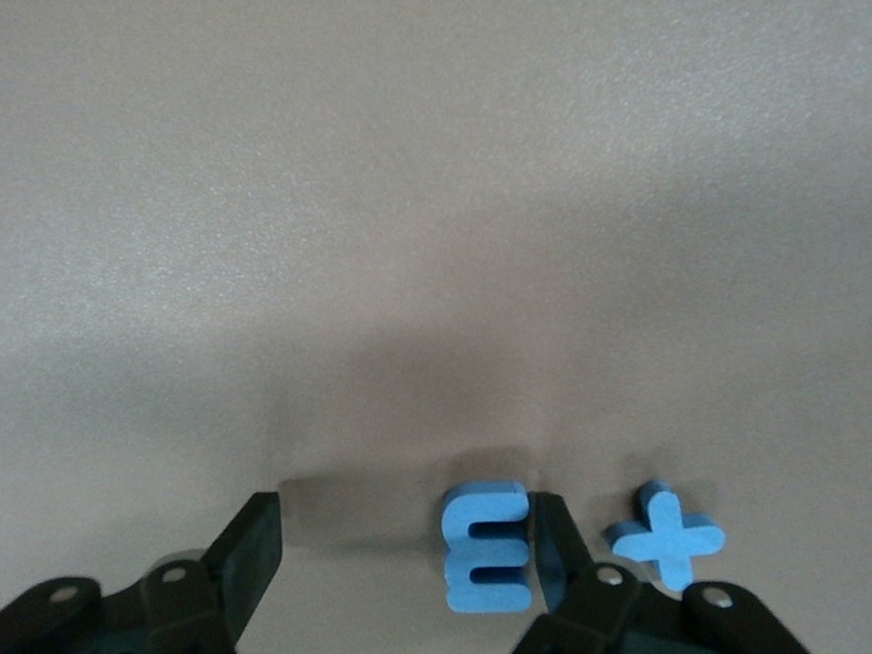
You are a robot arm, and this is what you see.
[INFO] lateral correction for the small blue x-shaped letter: right
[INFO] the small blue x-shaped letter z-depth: 14 cm
